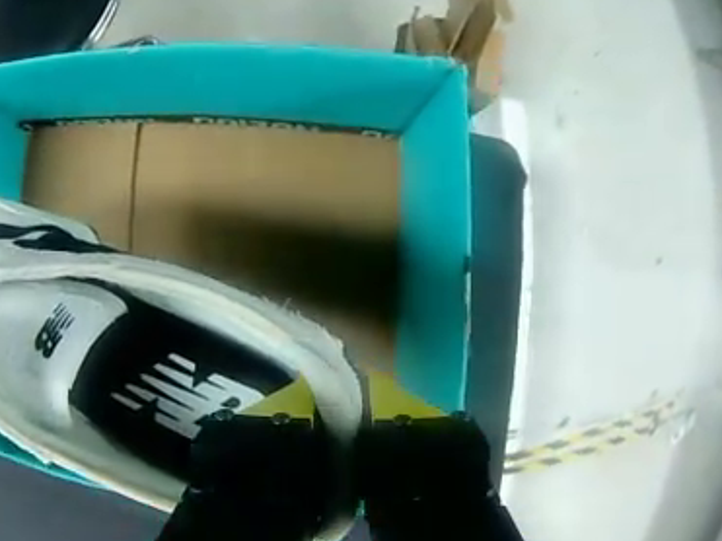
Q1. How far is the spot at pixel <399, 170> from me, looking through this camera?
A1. About 37.0 centimeters

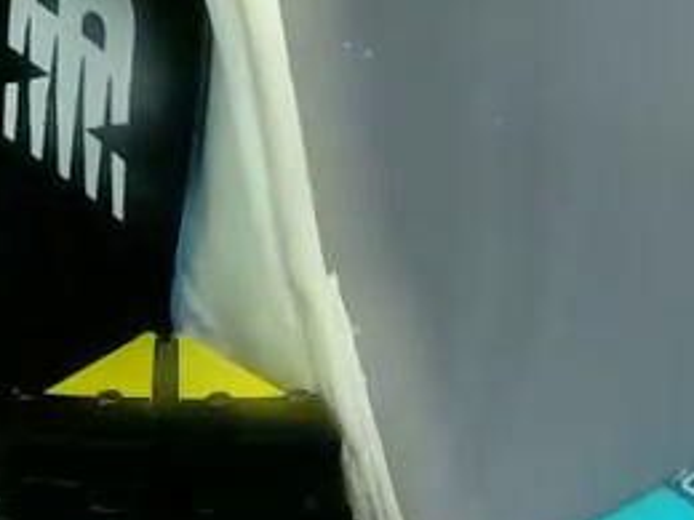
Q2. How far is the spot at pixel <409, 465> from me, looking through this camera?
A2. About 22.9 centimeters

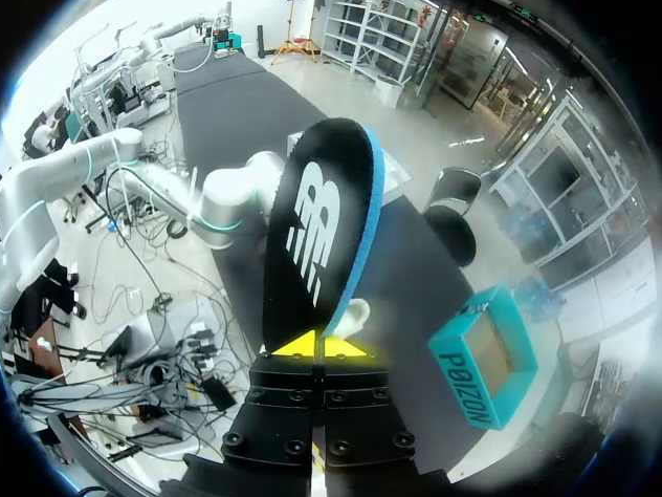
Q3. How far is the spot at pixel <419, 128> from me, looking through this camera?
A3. About 259.3 centimeters

